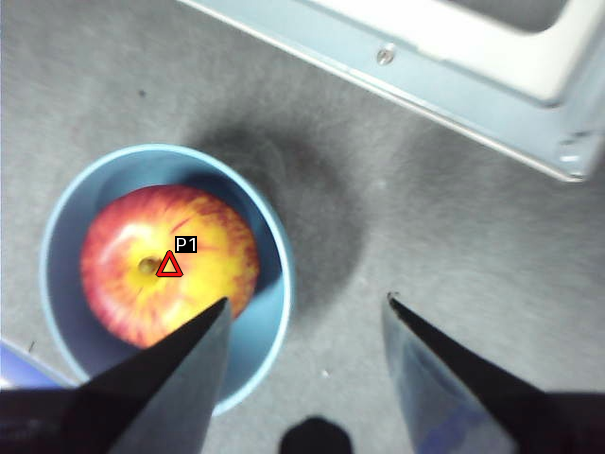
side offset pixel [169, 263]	0.06m to the left.
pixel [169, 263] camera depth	0.18m.
